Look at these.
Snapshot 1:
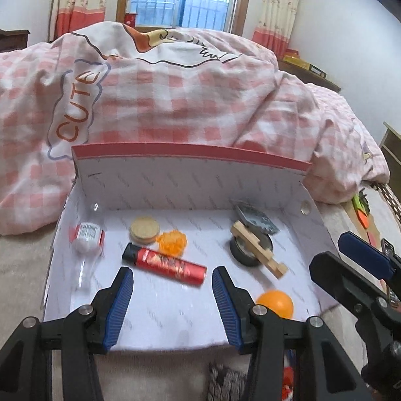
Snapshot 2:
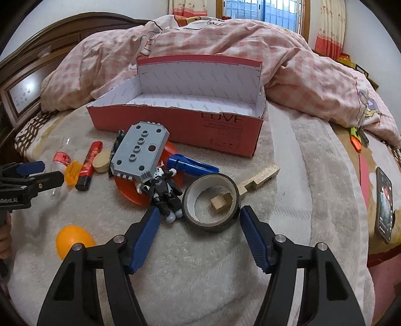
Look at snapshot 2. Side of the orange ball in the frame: left.
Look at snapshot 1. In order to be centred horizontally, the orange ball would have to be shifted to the left.
